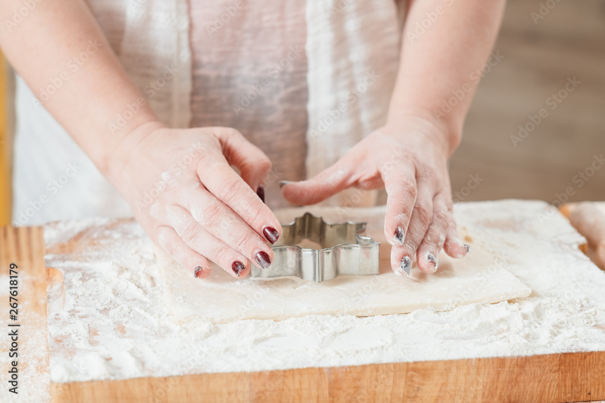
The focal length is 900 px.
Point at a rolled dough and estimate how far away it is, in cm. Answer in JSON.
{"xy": [343, 290], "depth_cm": 67.6}
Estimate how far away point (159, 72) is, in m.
0.833
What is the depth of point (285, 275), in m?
0.690
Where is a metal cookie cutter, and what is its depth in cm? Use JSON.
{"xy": [325, 258], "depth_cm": 68.2}
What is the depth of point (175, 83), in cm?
83.6
